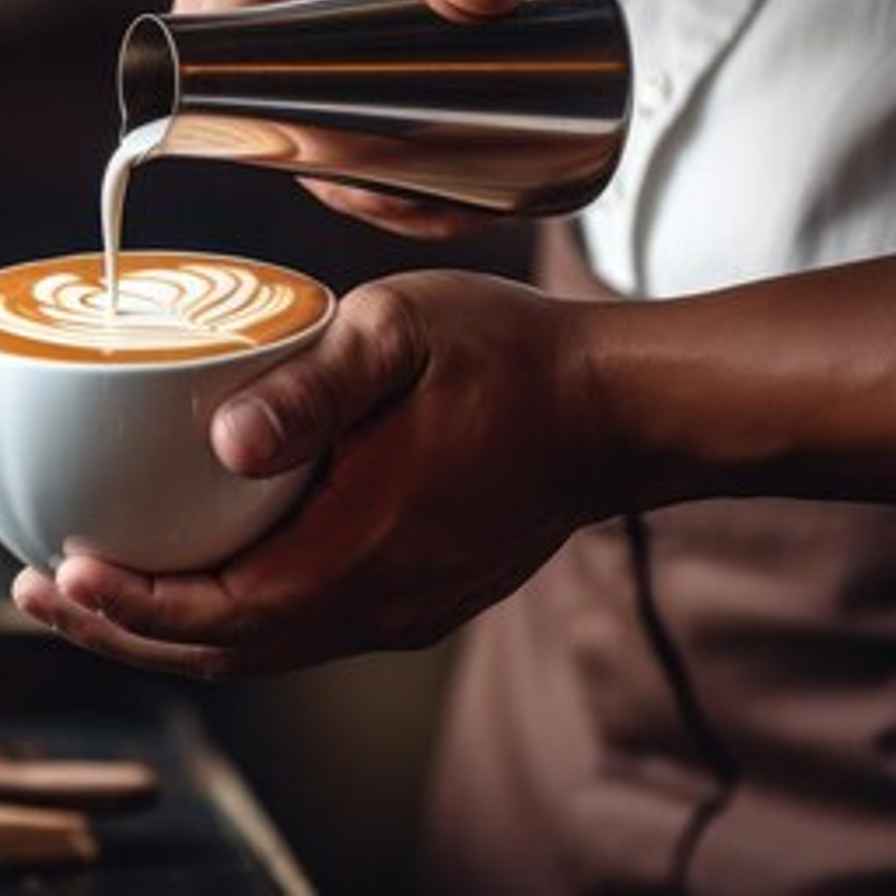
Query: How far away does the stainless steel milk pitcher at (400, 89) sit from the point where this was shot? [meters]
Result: 1.032 meters
